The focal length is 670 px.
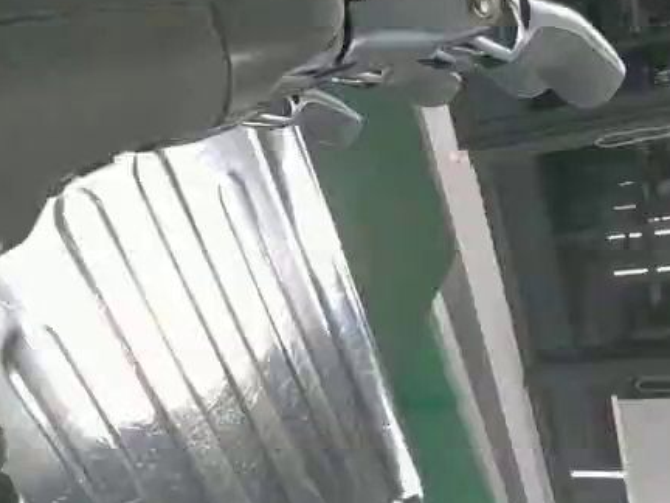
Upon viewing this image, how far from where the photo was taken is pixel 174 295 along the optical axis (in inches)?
9.75

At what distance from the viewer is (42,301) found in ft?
0.664

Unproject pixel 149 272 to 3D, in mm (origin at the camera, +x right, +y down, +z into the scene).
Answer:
(-64, 8, 239)

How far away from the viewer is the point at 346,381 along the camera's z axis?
0.331 metres

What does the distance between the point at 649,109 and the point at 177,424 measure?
1.783 m

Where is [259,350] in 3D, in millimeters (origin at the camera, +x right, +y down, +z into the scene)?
(-31, 42, 282)

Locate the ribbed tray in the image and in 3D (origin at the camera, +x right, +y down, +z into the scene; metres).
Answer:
[191,395], at (-0.052, 0.053, 0.248)

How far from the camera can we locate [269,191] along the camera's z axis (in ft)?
0.989

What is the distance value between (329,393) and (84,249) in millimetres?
145

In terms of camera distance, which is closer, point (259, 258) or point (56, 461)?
point (56, 461)

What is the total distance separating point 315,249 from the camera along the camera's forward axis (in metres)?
0.321

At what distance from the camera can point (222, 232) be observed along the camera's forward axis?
27.4 centimetres

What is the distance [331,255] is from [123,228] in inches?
4.74

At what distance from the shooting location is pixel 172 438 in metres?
0.237

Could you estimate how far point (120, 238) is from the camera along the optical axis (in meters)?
0.231

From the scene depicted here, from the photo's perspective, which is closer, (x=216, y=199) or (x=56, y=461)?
(x=56, y=461)

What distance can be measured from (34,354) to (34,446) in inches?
1.03
